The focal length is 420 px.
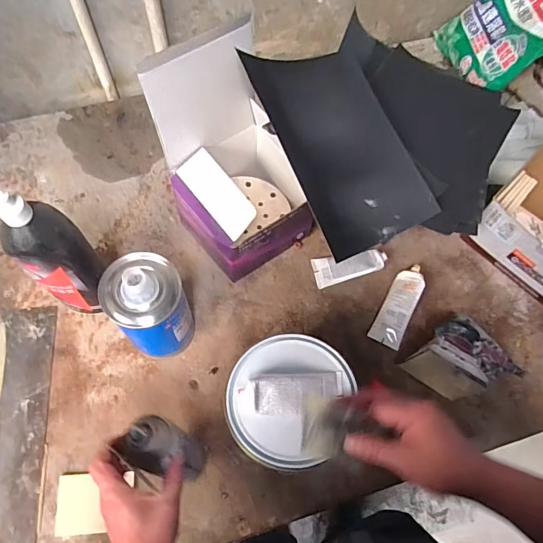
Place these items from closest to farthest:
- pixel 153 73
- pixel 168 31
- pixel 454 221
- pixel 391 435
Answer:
pixel 391 435, pixel 153 73, pixel 454 221, pixel 168 31

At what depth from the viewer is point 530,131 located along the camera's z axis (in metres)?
0.76

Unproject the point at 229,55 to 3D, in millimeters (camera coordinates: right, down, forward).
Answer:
(-51, -254, 547)

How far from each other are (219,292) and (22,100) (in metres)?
0.51

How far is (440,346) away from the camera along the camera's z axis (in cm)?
56.1

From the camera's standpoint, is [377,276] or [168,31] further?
[168,31]

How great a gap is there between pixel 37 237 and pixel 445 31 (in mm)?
828

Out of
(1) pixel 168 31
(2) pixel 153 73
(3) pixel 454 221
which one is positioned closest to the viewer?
(2) pixel 153 73

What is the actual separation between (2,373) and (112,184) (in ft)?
1.15

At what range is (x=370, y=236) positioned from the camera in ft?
1.91

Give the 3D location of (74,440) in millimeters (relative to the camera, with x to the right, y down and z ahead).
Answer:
(-278, 242, 559)

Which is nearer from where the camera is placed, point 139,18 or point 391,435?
point 391,435

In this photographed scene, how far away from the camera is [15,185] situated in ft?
2.39

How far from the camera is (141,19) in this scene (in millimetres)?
736

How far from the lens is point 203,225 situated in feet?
2.00

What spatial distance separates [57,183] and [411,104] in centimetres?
58.8

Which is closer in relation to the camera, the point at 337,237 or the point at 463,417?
the point at 337,237

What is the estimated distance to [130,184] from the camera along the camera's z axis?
74.2 centimetres

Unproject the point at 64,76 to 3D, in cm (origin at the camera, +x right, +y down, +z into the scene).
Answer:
(-36.3, -33.1, 78.4)

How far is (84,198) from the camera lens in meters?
0.73

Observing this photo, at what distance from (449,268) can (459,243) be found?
53 mm

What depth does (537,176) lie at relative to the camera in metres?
0.69

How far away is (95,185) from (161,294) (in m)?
0.33
